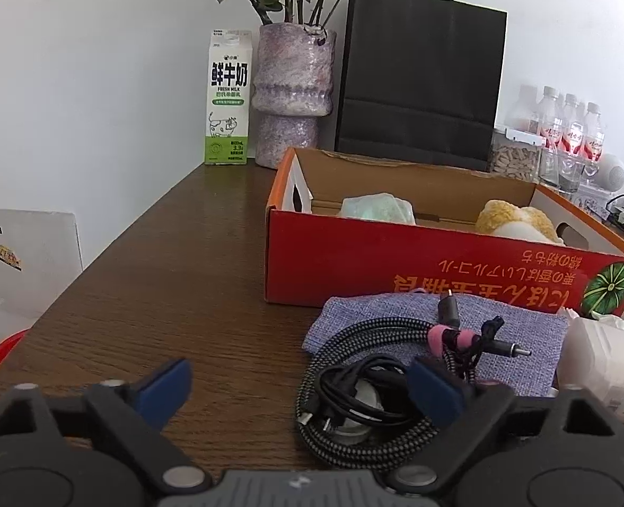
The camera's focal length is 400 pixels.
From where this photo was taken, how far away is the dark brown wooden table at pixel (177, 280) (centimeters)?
Roughly 30.1 cm.

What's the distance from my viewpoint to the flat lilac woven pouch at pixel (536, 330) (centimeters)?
It's 19.6 cm away.

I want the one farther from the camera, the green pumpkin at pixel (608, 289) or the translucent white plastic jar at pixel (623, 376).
I think the green pumpkin.

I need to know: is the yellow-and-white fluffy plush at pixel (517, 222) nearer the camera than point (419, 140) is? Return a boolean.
true

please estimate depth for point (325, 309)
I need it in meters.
Maybe 0.238 m.

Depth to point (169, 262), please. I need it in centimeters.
I'd estimate 32.6 cm.

